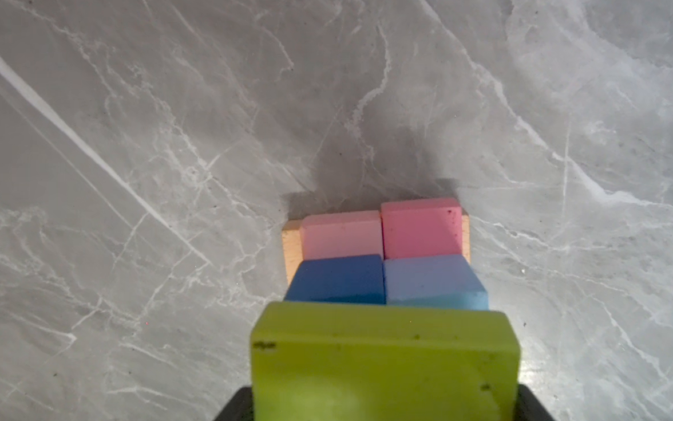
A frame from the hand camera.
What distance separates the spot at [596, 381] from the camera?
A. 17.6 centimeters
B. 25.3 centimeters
A
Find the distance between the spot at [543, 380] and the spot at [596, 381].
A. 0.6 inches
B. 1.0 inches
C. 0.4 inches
B
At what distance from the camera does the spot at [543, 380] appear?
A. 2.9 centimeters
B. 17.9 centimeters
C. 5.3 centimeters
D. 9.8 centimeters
B
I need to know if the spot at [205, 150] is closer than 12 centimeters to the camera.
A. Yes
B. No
B
